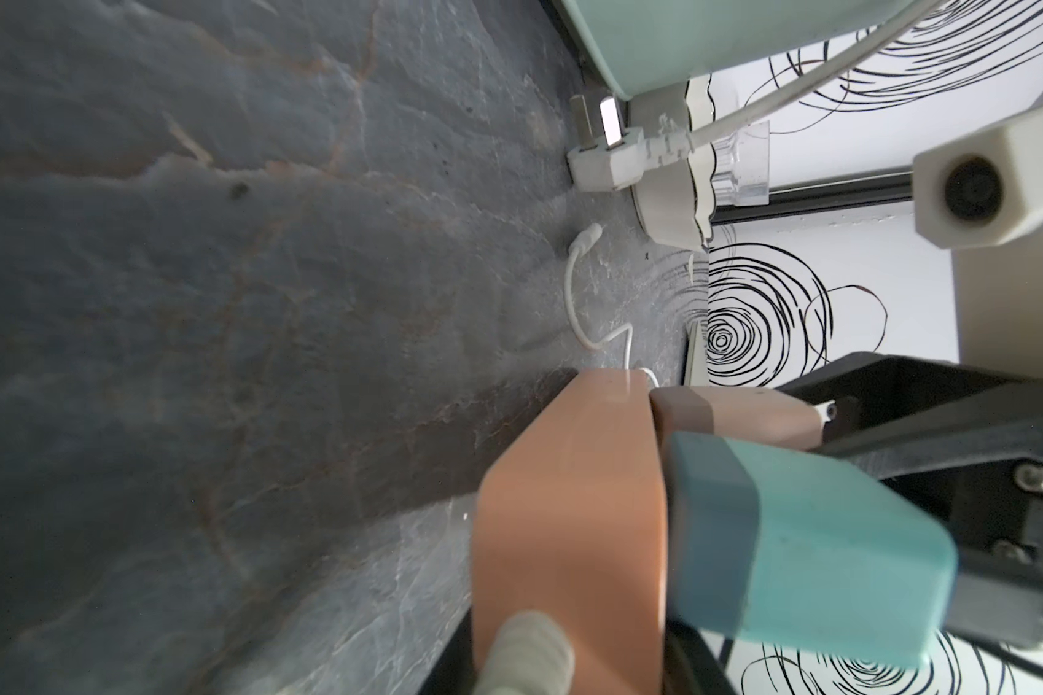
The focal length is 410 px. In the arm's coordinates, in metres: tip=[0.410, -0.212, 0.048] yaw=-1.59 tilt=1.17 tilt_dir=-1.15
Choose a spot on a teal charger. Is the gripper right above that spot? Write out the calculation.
Teal charger: pixel (810, 561)
Where the gripper would land: (415, 561)
Gap right in the image ≈ -0.005 m (measured in the arm's xy plane; from this camera angle, the point appears right of the landing spot)
Gap up in the image ≈ 0.023 m
Image right, in the arm's axes = (cos(yaw), sin(yaw)) = (cos(-1.59), sin(-1.59)) = (-0.019, -1.000)
Image up, in the arm's axes = (-sin(yaw), cos(yaw)) = (1.000, -0.019)
Move = gap right * image right + gap up * image up = -0.005 * (-0.019, -1.000) + 0.023 * (1.000, -0.019) = (0.023, 0.005) m
Target = tip + move = (0.410, -0.212) + (0.023, 0.005) = (0.433, -0.207) m
Distance to move = sqrt(0.023^2 + 0.005^2) = 0.024 m
Lined up (within 0.02 m)? 0.024 >= 0.02, so no
